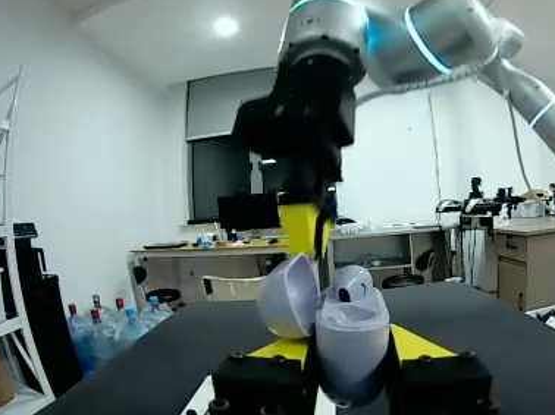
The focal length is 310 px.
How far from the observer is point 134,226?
2.72 metres

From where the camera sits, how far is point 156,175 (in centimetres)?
315.1

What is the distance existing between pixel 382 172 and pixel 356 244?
75.1cm

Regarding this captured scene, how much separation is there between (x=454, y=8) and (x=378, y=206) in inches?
106.80

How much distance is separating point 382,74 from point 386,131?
274.4 cm

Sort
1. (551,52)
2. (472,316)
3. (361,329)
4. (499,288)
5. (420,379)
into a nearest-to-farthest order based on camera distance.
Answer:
(420,379) < (361,329) < (472,316) < (499,288) < (551,52)

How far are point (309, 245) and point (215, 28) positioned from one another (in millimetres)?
2534

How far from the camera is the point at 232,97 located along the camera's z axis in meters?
3.20

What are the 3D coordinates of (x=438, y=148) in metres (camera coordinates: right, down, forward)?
(1.556, -0.595, 2.707)

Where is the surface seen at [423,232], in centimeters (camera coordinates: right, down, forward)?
(128.2, 22.4, 251.2)

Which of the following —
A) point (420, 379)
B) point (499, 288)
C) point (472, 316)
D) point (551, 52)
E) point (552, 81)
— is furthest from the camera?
point (552, 81)

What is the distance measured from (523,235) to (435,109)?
1854mm

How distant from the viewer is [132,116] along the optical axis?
2.71m

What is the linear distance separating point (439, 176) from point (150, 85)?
10.384 feet

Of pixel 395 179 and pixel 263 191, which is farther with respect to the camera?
pixel 263 191

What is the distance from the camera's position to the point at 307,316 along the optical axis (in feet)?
0.35

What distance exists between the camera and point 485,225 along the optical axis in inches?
68.32

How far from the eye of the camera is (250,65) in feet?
9.72

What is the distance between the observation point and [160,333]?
0.53 metres

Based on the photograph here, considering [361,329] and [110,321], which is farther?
[110,321]

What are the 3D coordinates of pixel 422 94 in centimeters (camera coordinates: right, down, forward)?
(144.5, -119.7, 279.8)

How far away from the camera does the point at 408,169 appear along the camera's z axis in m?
2.80

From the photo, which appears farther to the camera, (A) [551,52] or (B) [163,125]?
(B) [163,125]
